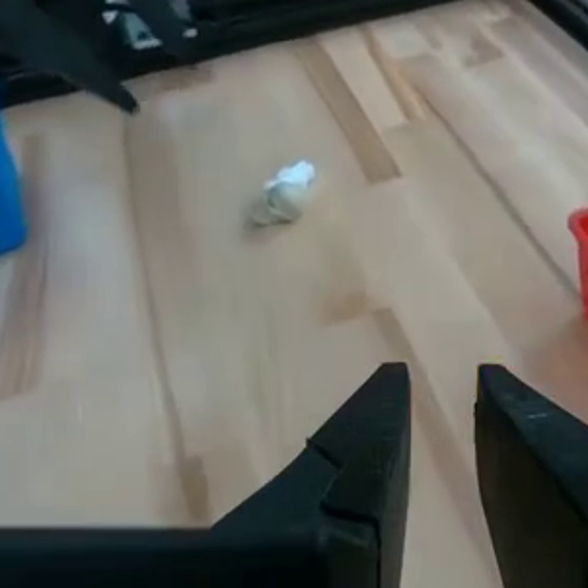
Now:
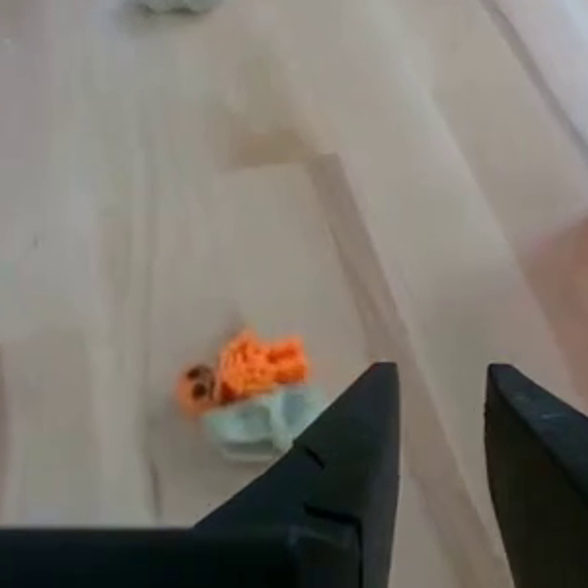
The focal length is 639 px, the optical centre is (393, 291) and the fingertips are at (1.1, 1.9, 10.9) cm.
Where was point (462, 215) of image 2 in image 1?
[480, 337]
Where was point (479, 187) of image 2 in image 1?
[491, 316]
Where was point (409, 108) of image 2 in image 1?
[438, 266]
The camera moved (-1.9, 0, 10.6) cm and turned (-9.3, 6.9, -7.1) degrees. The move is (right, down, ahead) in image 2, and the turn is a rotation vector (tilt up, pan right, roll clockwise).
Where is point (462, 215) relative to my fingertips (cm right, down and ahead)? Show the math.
Same point in image 1: (480, 337)
Lens distortion: small
Without the rotation = (480, 337) rotated by (9.3, -6.9, 7.1) degrees = (403, 239)
Shift in x = 403 - 462 = -59 px
Pixels from centre = 403 - 393 = 10 px
Depth = (focal length * move right - pixels from centre * move ahead) / shift = (639 * (-1.9) - 10 * 10.6) / (-59) = (-1214.1 - 106) / (-59) = -1320.1 / (-59) = 22.4 cm
Right of the camera = (x - centre x) * depth / focal length = (462 - 393) * 22.4 / 639 = 2.4 cm
Down from the camera = (y - centre y) * depth / focal length = (215 - 291) * 22.4 / 639 = -2.7 cm
From the fingertips = (right, down, depth) - fingertips = (2.4, -2.7, 22.4) - (1.1, 1.9, 10.9) = (1.3, -4.6, 11.5) cm
Between the fingers? no
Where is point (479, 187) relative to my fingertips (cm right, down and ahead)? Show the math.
Same point in image 1: (491, 316)
Lens distortion: small
Without the rotation = (491, 316) rotated by (9.3, -6.9, 7.1) degrees = (416, 219)
Shift in x = 416 - 479 = -63 px
Pixels from centre = 416 - 393 = 23 px
Depth = (focal length * move right - pixels from centre * move ahead) / shift = (639 * (-1.9) - 23 * 10.6) / (-63) = (-1214.1 - 243.8) / (-63) = -1457.9 / (-63) = 23.1 cm
Right of the camera = (x - centre x) * depth / focal length = (479 - 393) * 23.1 / 639 = 3.1 cm
Down from the camera = (y - centre y) * depth / focal length = (187 - 291) * 23.1 / 639 = -3.8 cm
From the fingertips = (right, down, depth) - fingertips = (3.1, -3.8, 23.1) - (1.1, 1.9, 10.9) = (2.0, -5.7, 12.2) cm
Between the fingers? no
